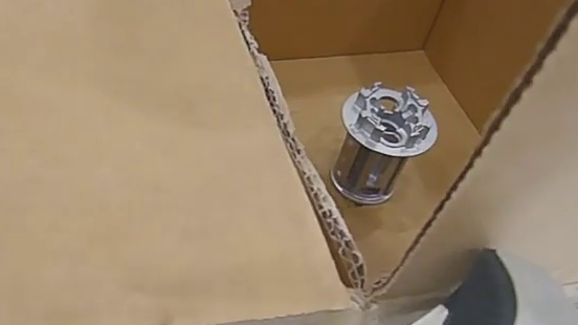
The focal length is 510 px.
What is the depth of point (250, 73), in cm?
14.9
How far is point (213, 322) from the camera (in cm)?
10.3
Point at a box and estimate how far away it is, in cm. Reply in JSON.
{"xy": [28, 130], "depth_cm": 12.2}
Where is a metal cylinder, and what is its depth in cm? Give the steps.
Location: (392, 127)
Opposite edges: (342, 113), (404, 163)
Span in the image = √((404 − 342)² + (163 − 113)²) = 80 px
True span ≈ 4.8 cm
Depth = focal length × true span ÷ span in the image = 510 × 4.8 ÷ 80 = 30.6 cm
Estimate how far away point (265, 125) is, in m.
0.137
